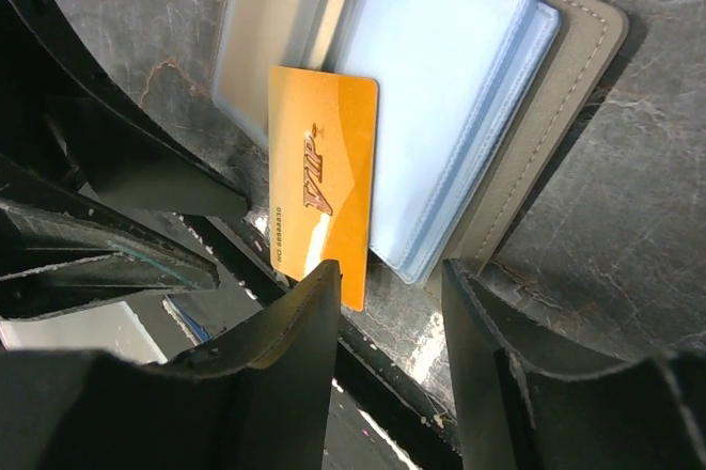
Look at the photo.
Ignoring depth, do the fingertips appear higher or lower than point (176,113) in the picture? The fingertips are lower in the picture.
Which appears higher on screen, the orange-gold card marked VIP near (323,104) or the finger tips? In the image, the orange-gold card marked VIP near (323,104) appears higher than the finger tips.
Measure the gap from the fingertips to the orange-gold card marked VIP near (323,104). About 6.2 centimetres from the orange-gold card marked VIP near (323,104).
